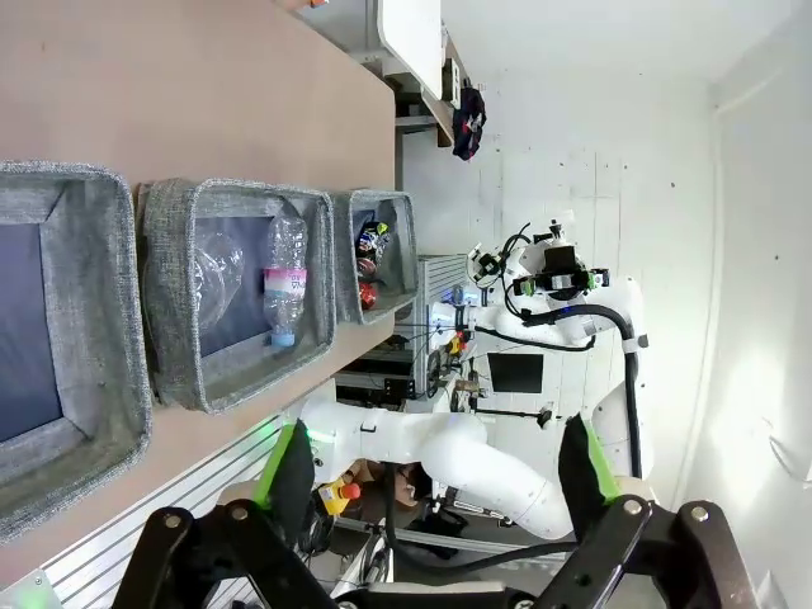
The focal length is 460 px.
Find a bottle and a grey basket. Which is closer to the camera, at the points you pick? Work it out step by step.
Bottle: pixel (286, 272), depth ≈ 61.1 cm
Grey basket: pixel (71, 208), depth ≈ 29.0 cm
Comparison: 29.0 < 61.1
Answer: grey basket
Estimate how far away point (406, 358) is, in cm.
221.5
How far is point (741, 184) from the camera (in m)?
2.593
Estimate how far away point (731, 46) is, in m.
2.140
